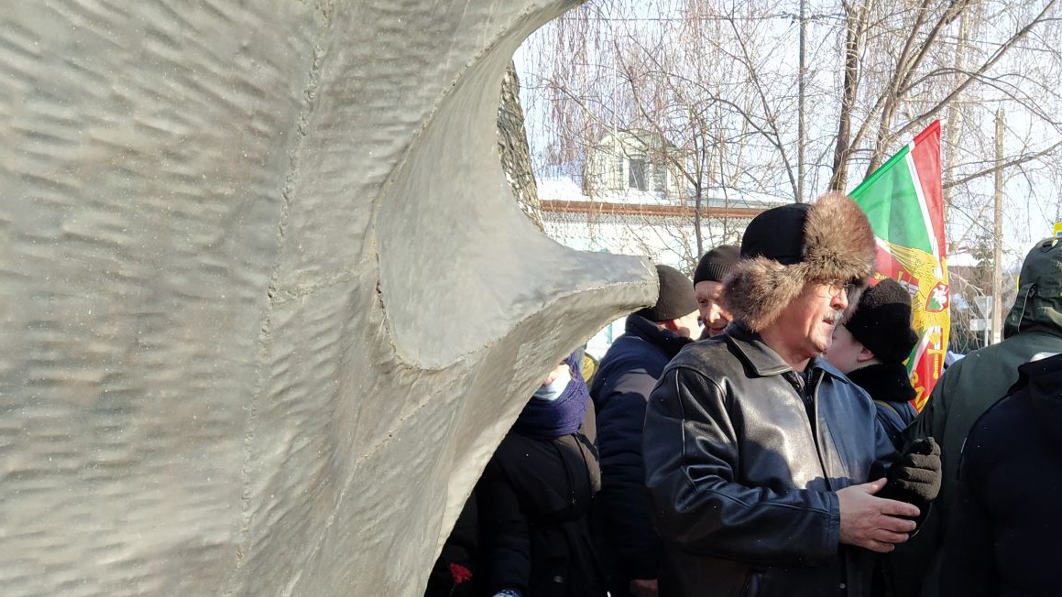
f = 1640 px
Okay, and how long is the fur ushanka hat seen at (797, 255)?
0.25m
